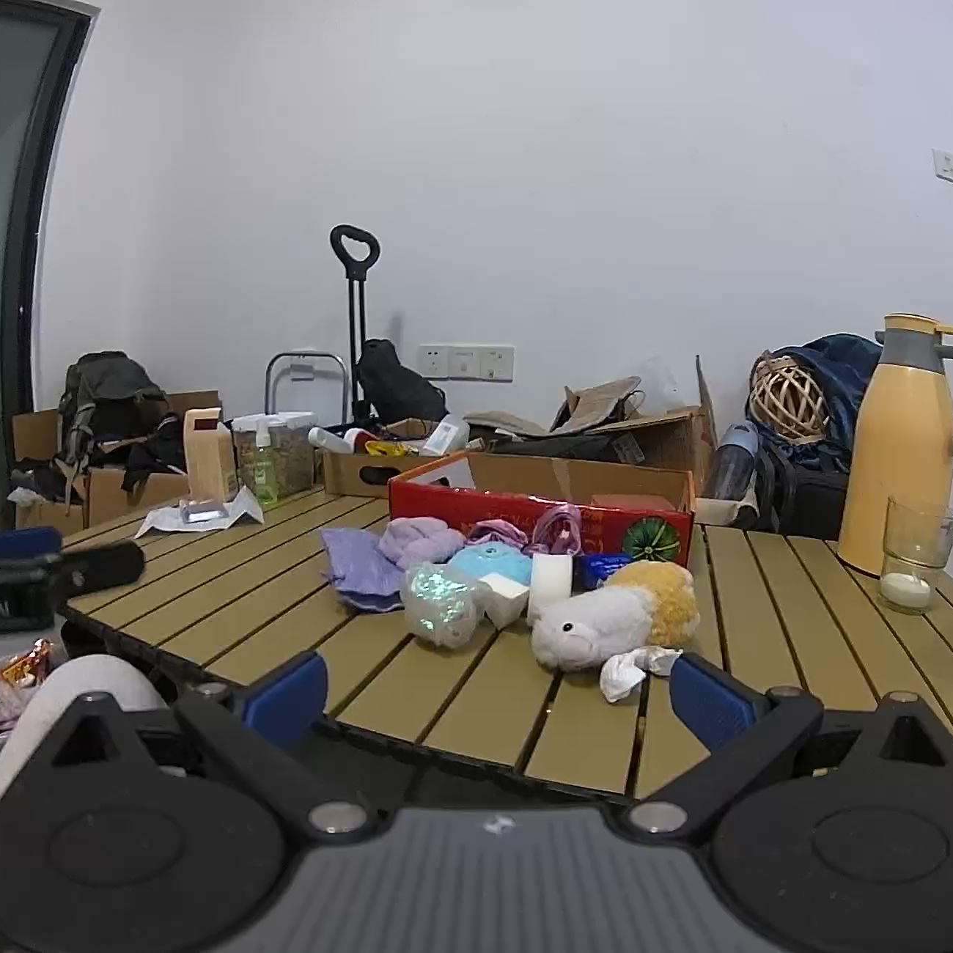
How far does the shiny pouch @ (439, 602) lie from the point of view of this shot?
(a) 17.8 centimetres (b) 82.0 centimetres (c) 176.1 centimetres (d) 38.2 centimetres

(d) 38.2 centimetres

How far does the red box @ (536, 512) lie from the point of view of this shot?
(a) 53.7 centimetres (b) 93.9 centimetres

(a) 53.7 centimetres

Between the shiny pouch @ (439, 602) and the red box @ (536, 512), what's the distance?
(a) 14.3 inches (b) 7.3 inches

(b) 7.3 inches

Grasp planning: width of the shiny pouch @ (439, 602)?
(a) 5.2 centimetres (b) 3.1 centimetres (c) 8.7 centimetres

(a) 5.2 centimetres

